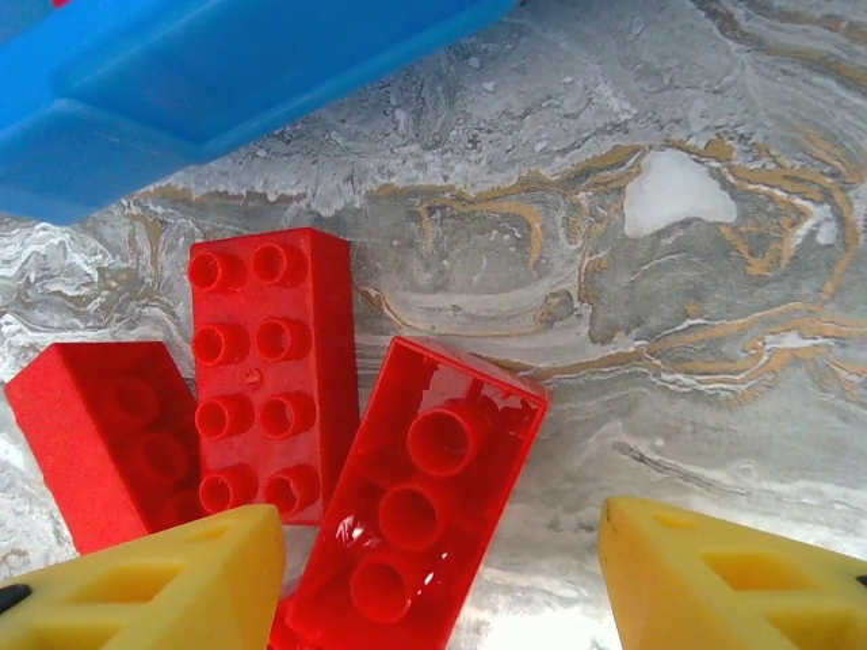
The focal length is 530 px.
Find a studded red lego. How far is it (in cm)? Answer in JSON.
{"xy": [264, 373], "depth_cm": 11.5}
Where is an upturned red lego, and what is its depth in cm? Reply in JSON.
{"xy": [413, 501], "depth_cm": 10.4}
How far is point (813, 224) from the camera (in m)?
0.102
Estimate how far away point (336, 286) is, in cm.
12.3
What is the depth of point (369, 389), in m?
0.128
